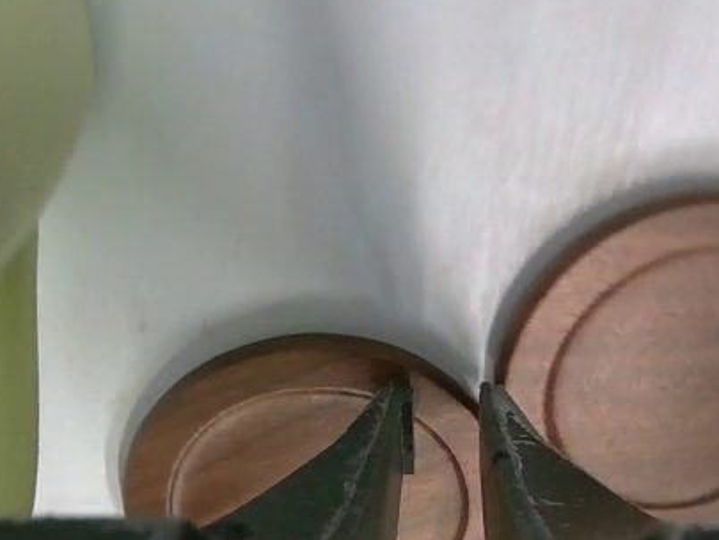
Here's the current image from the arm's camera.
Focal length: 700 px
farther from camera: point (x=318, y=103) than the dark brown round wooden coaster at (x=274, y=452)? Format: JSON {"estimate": false}
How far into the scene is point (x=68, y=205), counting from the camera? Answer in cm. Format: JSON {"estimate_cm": 14.5}
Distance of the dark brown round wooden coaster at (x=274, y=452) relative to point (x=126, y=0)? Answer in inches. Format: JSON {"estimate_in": 3.8}
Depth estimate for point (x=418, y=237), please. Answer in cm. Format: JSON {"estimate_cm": 14.6}
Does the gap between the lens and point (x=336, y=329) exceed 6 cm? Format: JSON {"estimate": true}
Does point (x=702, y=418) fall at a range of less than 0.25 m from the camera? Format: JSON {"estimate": true}
